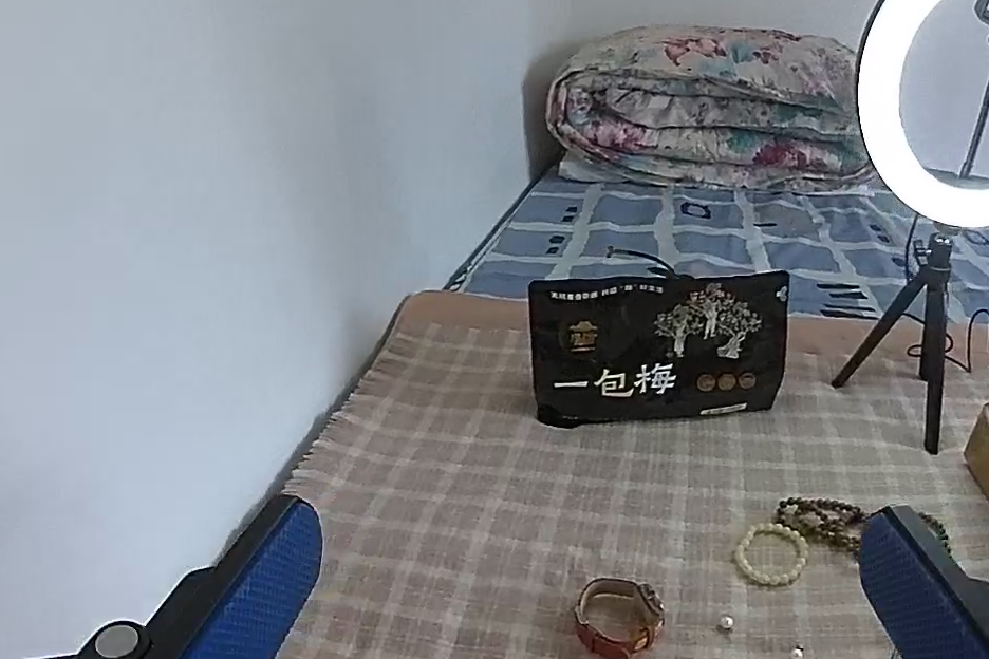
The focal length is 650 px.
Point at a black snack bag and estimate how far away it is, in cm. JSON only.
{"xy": [661, 350], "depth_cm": 59.2}
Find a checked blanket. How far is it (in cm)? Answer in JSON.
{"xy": [477, 500], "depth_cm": 52.0}
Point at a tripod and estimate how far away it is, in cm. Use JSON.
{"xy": [935, 313], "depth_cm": 56.0}
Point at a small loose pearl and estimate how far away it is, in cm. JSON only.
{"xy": [727, 621], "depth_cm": 40.6}
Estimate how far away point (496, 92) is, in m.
1.10
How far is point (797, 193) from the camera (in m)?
1.33
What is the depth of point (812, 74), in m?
1.19
